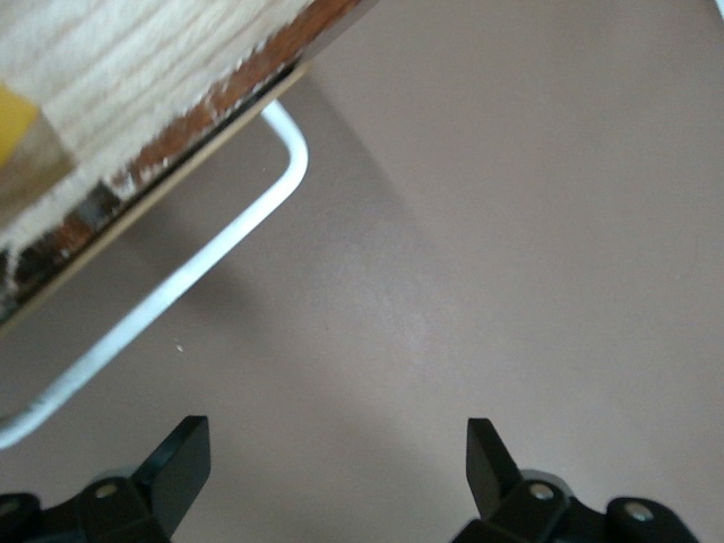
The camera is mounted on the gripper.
> Shift the hand to face the yellow block at [18, 113]: how much over and up or down, in cm? Round it.
Left by 12cm, up by 12cm.
> Could you estimate how far the yellow block at [18, 113] is from the camera, in cm? Round it.
Around 16cm.
